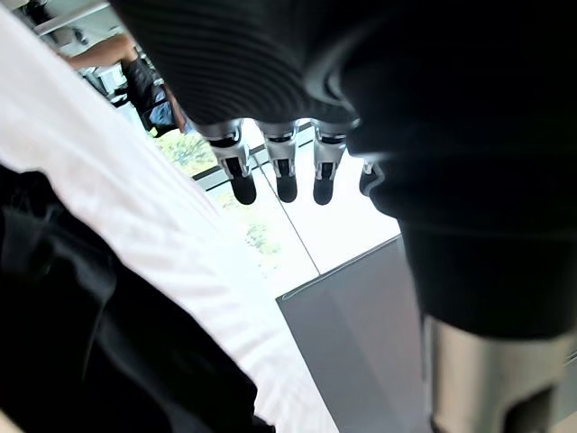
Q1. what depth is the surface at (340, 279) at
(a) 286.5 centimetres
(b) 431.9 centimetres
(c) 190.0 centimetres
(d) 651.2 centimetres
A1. (c) 190.0 centimetres

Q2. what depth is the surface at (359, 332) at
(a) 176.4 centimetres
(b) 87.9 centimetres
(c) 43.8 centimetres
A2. (a) 176.4 centimetres

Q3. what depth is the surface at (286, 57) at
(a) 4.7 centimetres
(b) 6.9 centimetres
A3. (b) 6.9 centimetres

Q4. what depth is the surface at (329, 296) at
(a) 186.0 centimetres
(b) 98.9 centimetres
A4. (a) 186.0 centimetres

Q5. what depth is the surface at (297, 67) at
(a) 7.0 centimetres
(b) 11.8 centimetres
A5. (a) 7.0 centimetres

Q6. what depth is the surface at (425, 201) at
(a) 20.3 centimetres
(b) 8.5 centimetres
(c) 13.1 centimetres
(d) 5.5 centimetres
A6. (d) 5.5 centimetres

